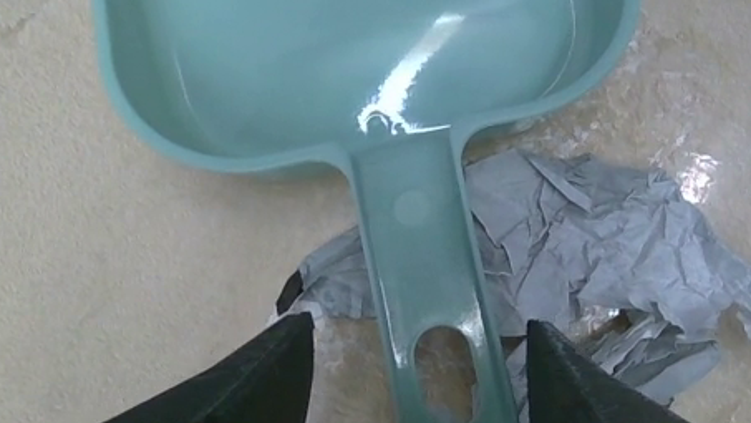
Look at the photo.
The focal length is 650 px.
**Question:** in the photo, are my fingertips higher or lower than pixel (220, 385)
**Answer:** higher

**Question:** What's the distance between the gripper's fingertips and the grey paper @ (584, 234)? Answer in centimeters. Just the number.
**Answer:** 5.9

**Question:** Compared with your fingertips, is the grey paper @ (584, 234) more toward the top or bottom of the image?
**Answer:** top

